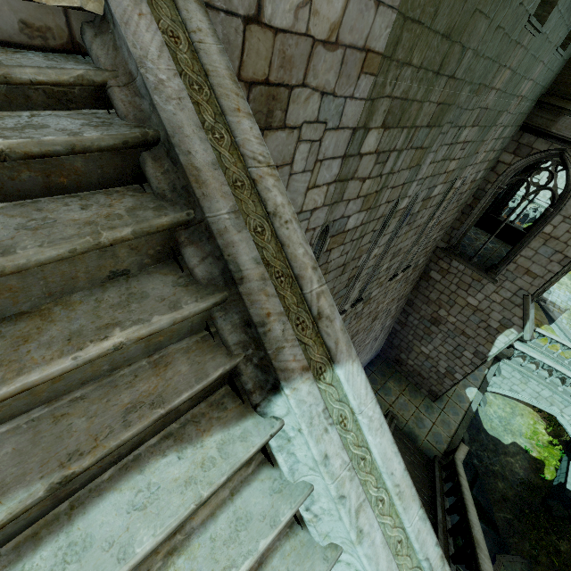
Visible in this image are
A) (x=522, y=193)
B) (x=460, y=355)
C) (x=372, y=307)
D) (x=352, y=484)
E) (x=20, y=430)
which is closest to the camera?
(x=20, y=430)

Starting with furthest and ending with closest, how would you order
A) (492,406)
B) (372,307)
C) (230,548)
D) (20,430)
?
(492,406) > (372,307) > (230,548) > (20,430)

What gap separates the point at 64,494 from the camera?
3.46 feet

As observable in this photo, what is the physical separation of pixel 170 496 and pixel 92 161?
1.48 m

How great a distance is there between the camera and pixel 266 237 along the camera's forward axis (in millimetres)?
1548

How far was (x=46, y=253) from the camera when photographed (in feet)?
3.44

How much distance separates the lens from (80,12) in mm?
1341

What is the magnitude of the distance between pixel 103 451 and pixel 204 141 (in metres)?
1.39

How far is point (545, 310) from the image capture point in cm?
3303

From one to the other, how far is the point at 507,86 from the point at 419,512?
7861 millimetres

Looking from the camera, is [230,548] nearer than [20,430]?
No

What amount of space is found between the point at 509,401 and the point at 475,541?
22071mm

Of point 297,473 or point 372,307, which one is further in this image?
point 372,307

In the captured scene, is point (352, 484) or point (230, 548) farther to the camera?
point (352, 484)

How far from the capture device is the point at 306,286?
1595 mm

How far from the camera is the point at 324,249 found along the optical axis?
15.5 ft

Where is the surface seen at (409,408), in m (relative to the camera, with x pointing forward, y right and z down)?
(14.55, 6.30, 6.25)

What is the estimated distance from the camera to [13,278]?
103 centimetres

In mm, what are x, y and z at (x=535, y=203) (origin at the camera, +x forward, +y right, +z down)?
(42906, 37610, -12269)

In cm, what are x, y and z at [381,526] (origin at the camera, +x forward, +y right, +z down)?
(159, 53, 134)

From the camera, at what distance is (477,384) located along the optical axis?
1658 centimetres

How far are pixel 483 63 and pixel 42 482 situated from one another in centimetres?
670

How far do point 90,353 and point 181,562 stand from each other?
0.97 m
